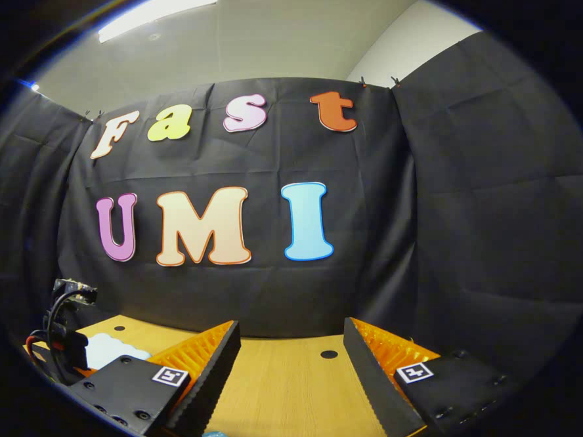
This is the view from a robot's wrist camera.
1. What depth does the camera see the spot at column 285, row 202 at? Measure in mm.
757
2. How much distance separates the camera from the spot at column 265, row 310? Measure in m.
0.682
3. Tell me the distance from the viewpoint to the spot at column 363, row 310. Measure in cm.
72.2
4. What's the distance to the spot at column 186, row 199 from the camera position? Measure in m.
0.717
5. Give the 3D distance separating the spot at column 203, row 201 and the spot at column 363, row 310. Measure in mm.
775
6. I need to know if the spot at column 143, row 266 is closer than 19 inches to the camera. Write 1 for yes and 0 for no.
0
